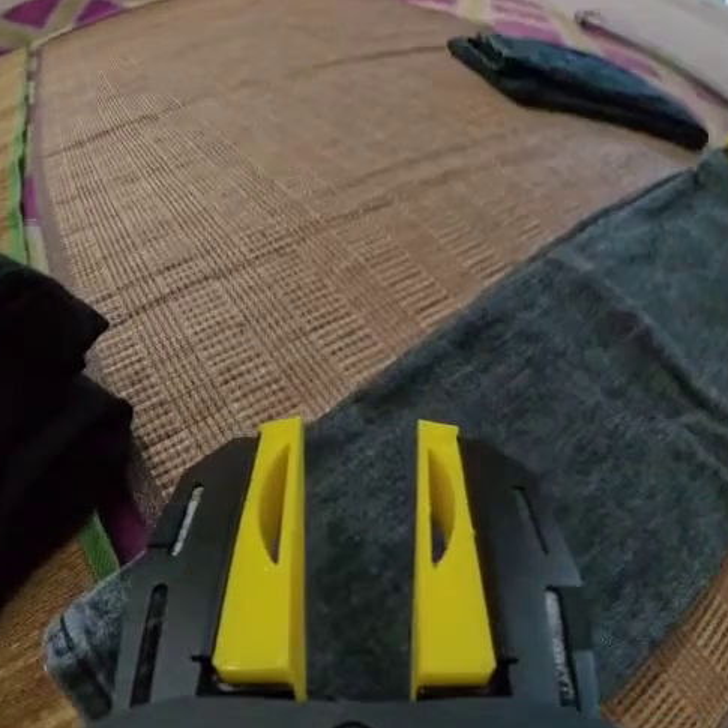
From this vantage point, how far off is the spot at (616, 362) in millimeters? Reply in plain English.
About 279 mm from the camera.
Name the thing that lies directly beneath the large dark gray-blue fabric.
a woven mat
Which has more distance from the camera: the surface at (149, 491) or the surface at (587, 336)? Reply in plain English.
the surface at (587, 336)
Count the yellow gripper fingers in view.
two
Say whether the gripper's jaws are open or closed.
open
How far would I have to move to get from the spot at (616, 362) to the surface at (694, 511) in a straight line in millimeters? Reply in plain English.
Just about 120 mm.
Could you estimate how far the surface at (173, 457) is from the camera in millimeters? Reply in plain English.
Somewhere near 225 mm.
